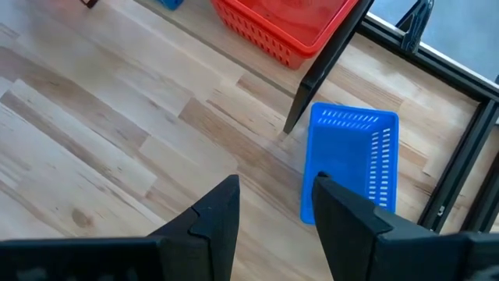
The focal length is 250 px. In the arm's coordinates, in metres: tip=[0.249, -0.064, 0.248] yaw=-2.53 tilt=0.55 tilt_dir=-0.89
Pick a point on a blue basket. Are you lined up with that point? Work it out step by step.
Blue basket: at (352, 159)
Going straight down, the gripper lands at: (270, 188)
Gap right in the image ~ 0.121 m
Gap up in the image ~ 0.041 m
Image right, in the arm's axes = (cos(yaw), sin(yaw)) = (cos(-2.53), sin(-2.53)) = (-0.819, -0.574)
Image up, in the arm's axes = (-sin(yaw), cos(yaw)) = (0.574, -0.819)
Move = gap right * image right + gap up * image up = 0.121 * (-0.819, -0.574) + 0.041 * (0.574, -0.819) = (-0.076, -0.103) m
Goal = tip + move = (0.249, -0.064) + (-0.076, -0.103) = (0.173, -0.167) m
Length of the move = sqrt((-0.076)**2 + (-0.103)**2) = 0.128 m
Lined up (within 0.02 m)? 0.128 >= 0.02, so no
